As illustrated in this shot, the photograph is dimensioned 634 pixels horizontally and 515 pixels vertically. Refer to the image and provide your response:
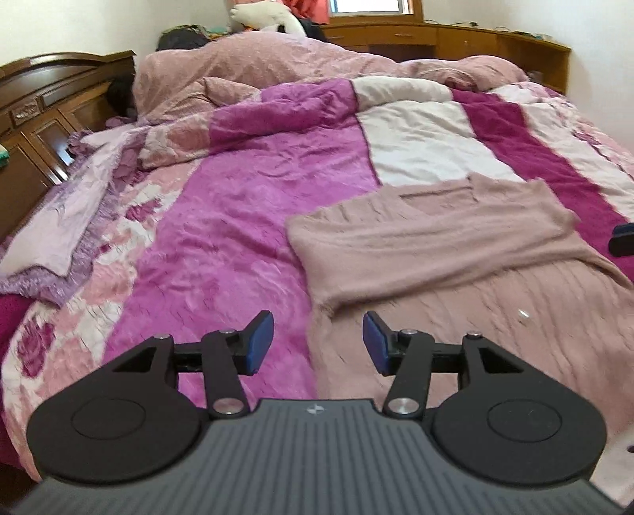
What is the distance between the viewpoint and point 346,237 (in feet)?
1.25

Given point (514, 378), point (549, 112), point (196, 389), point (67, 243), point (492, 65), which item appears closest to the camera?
point (514, 378)

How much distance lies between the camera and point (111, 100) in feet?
3.65

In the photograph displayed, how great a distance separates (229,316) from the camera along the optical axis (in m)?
0.32

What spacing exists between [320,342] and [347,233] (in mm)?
161

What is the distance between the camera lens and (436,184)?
1.518 feet

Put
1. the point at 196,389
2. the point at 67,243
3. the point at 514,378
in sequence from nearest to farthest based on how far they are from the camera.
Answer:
the point at 514,378, the point at 196,389, the point at 67,243

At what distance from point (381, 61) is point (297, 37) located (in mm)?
419

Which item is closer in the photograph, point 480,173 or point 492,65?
point 480,173

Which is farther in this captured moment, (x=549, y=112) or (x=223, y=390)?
(x=549, y=112)

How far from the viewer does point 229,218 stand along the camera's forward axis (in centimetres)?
44.9

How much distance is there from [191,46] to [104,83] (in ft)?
3.19

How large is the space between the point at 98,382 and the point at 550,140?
876 mm

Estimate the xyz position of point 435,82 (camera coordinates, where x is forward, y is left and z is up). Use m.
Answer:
(0.702, -0.338, 0.472)

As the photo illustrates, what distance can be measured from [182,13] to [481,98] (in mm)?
2652

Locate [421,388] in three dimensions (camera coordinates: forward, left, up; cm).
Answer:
(6.5, -2.6, -3.5)

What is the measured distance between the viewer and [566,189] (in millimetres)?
405

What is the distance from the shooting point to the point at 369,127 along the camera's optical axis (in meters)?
0.68

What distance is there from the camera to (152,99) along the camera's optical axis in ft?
3.32

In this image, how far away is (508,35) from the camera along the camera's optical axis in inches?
56.49

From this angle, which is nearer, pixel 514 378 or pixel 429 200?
pixel 514 378

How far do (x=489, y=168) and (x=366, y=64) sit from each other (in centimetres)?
77.0

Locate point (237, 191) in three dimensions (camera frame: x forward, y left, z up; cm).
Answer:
(52.8, 14.7, 10.5)
